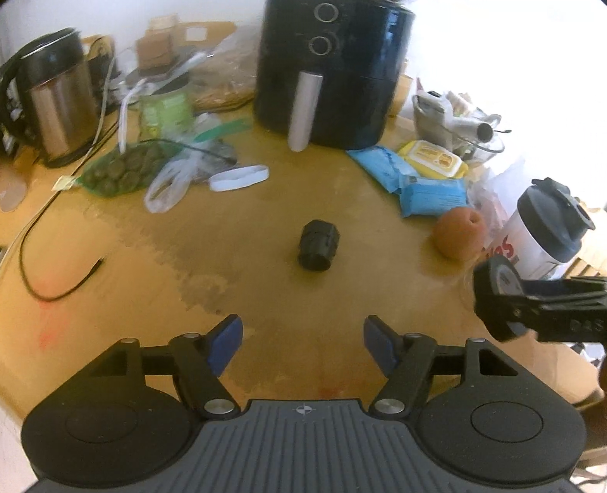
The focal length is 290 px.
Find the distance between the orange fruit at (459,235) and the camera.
0.35 meters
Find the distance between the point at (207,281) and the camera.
0.31 meters
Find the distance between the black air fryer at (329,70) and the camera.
0.38 meters
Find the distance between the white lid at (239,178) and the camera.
0.41 meters
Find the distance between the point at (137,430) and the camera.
0.05 meters
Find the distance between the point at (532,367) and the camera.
0.29 meters
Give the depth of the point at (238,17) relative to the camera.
0.63 meters
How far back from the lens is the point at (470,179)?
0.46 meters
